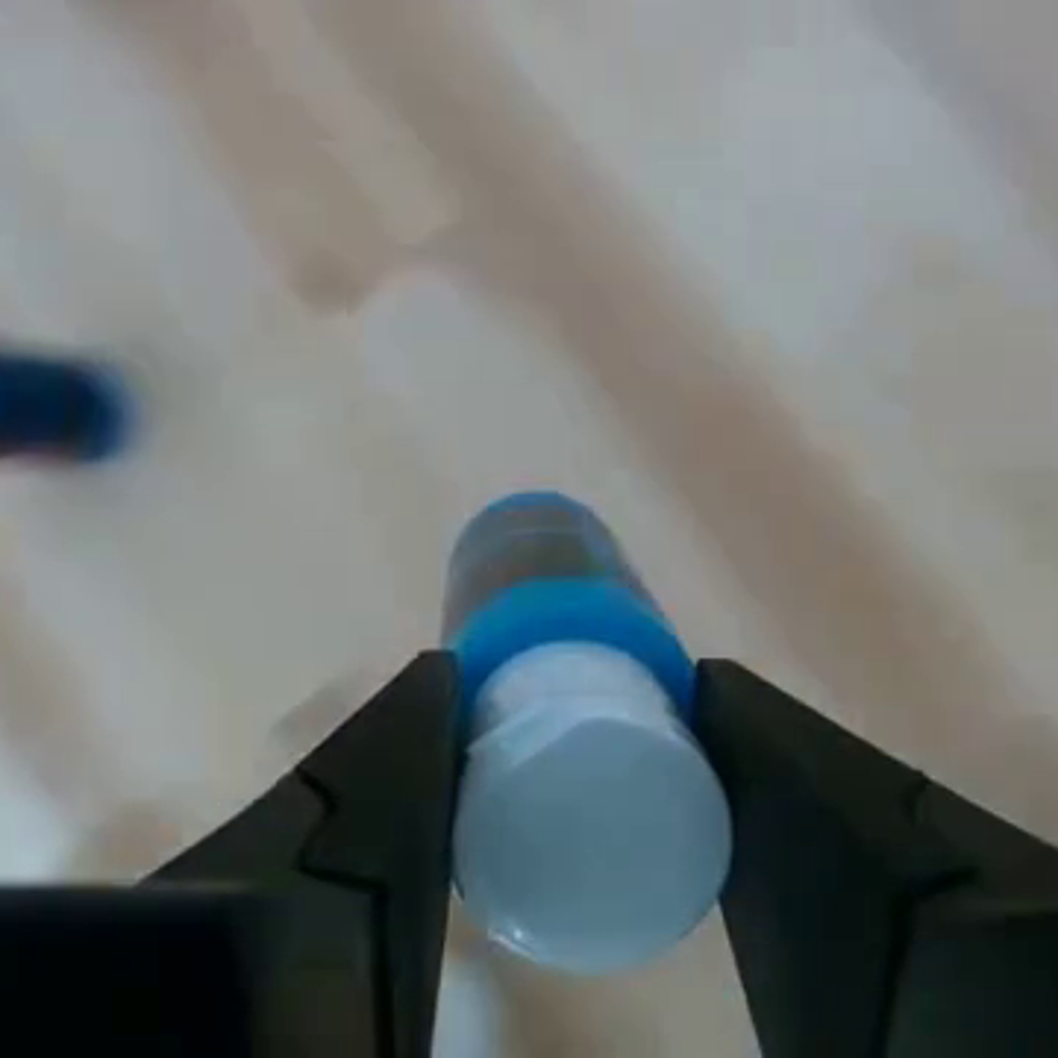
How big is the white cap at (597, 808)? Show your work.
Actual size ~ 3.0 cm
Edge pixels: (570, 971), (623, 655)
Apparent size = sqrt((623 - 570)**2 + (971 - 655)**2) = 320 px
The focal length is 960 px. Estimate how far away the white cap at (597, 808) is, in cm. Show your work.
Distance = focal length * actual size / apparent size = 960 * 3.0 / 320 = 9.0 cm
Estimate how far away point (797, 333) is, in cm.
24.0
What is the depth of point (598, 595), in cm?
10.9
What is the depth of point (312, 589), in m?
0.281
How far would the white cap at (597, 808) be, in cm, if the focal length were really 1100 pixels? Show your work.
Distance = focal length * actual size / apparent size = 1100 * 3.0 / 320 = 10.3 cm
